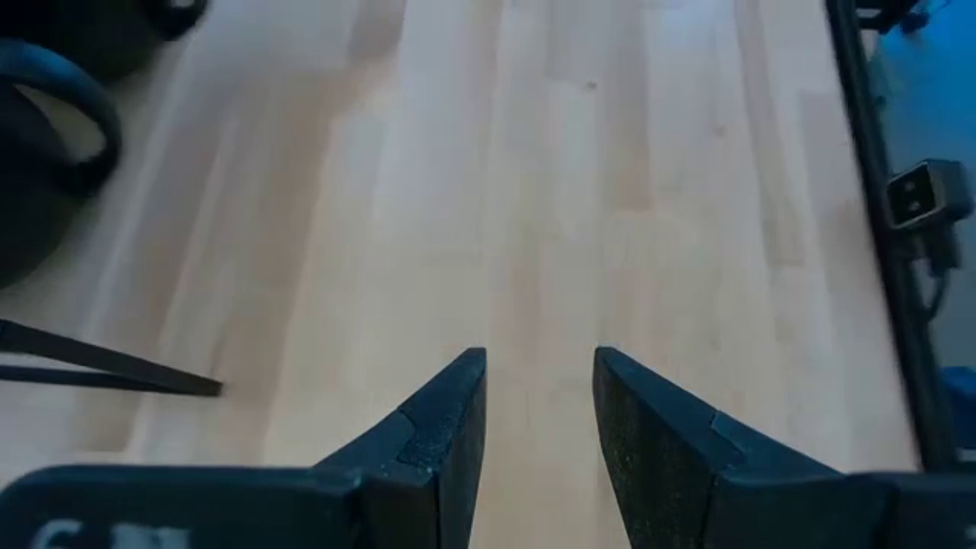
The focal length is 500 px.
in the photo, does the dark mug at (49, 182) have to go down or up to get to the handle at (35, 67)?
Up
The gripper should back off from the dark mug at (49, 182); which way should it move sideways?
Right
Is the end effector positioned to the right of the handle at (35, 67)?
Yep
